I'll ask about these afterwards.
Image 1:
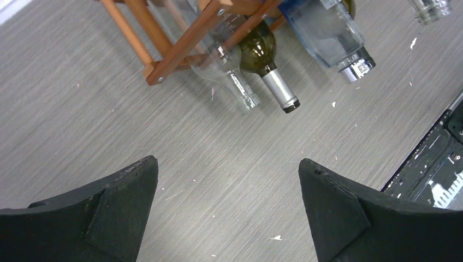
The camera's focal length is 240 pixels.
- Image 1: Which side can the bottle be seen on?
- Right
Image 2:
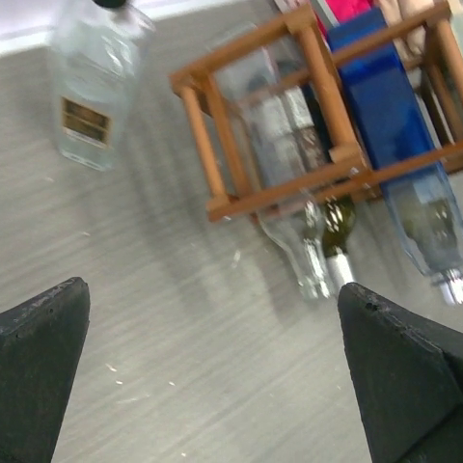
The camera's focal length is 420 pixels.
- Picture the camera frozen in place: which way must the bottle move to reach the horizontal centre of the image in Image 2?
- Right
